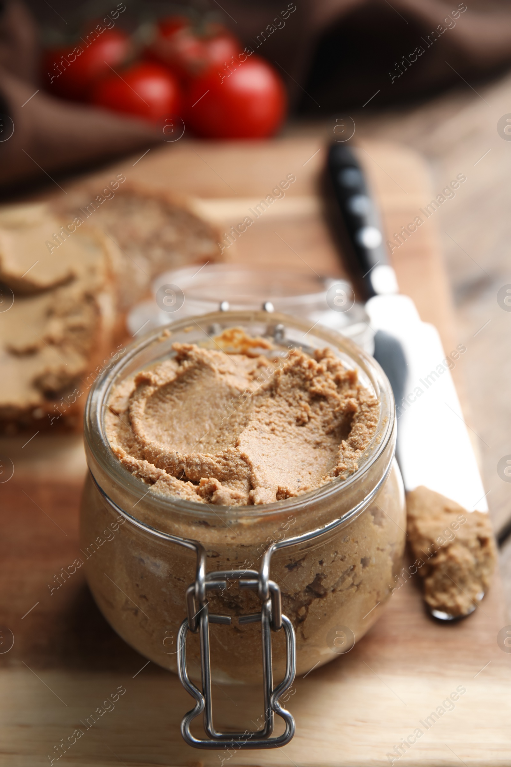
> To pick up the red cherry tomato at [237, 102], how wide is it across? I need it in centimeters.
My estimate is 3.5 cm.
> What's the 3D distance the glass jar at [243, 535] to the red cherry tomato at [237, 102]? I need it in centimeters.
Best guess: 32.0 cm.
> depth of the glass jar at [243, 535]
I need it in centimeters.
26.3 cm or so.
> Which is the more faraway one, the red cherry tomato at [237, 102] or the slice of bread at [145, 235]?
The red cherry tomato is further.
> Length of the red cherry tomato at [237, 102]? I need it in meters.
About 0.050 m.
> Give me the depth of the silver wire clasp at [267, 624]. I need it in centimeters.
The silver wire clasp at [267, 624] sits about 25.8 cm away.
